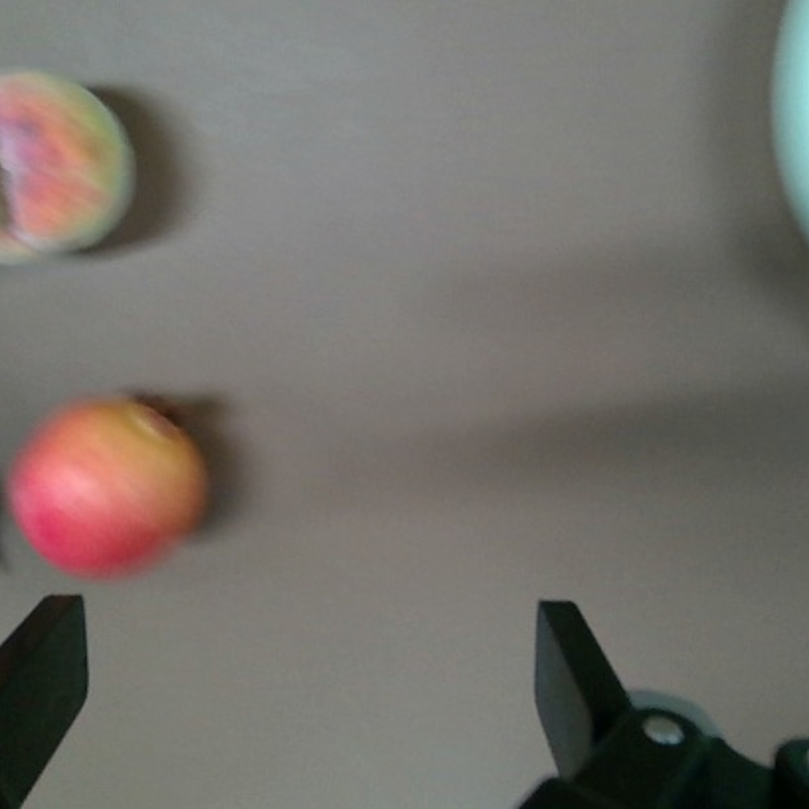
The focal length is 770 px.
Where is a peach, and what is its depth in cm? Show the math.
Location: (22, 167)
Opposite edges: (10, 71), (36, 258)
Apparent span = √((36 - 10)² + (258 - 71)²) = 189 px
Actual span ≈ 7.3 cm
Depth = focal length · actual span / apparent span = 770 · 7.3 / 189 = 29.7 cm
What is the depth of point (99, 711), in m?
0.419
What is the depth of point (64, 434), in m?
0.328
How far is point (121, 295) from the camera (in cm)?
36.4
